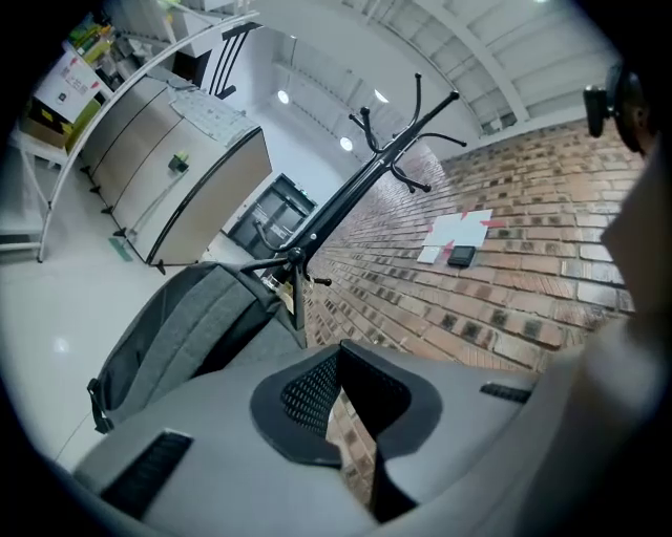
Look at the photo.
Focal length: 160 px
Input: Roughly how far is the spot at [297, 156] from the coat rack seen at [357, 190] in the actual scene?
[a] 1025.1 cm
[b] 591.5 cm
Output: [b]
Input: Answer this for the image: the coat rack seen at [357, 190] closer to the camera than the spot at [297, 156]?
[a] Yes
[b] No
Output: [a]
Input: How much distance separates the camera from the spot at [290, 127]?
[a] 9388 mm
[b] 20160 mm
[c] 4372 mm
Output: [c]
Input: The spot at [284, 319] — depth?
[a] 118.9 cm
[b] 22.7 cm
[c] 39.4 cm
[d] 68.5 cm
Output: [b]
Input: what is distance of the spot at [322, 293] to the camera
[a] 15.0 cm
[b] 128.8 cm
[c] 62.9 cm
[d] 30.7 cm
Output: [b]
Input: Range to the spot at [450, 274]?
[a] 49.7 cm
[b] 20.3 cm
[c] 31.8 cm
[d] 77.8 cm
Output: [a]
